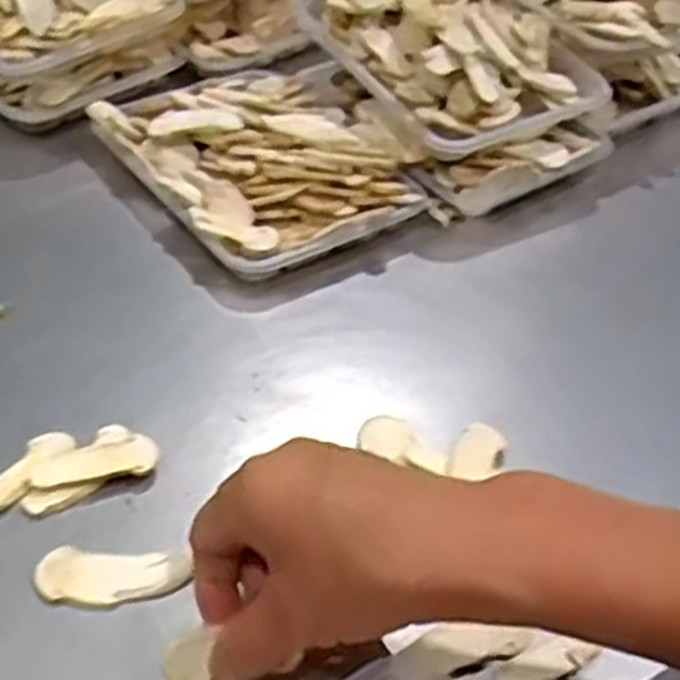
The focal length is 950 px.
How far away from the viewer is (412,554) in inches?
11.24

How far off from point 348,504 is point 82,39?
407 millimetres

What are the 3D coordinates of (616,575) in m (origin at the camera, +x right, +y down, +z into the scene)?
(0.082, 0.069, 0.273)

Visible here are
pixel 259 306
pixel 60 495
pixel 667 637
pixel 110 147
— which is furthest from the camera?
pixel 110 147

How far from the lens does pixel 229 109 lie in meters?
0.581

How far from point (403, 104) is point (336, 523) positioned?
1.089 ft

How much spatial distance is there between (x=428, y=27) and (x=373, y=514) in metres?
0.362

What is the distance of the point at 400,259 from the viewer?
1.769 feet

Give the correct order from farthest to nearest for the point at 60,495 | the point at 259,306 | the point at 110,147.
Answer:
the point at 110,147 > the point at 259,306 > the point at 60,495

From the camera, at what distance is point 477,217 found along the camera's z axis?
1.907 ft

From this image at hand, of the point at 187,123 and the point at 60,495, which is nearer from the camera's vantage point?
the point at 60,495

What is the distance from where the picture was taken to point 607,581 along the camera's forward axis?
0.272 m

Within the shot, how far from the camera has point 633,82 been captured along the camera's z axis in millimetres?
656

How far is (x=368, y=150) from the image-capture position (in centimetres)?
56.6

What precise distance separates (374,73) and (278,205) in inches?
4.23

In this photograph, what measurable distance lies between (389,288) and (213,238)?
0.102 metres

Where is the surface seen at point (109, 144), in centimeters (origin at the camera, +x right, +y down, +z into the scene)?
(-13.6, -11.4, 57.3)

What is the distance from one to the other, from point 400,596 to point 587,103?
1.324ft

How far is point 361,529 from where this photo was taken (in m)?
0.290

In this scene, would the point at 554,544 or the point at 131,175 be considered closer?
the point at 554,544

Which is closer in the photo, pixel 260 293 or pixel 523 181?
pixel 260 293

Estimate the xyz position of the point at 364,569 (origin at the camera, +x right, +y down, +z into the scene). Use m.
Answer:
(0.008, 0.071, 0.289)

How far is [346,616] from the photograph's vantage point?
29.3 cm
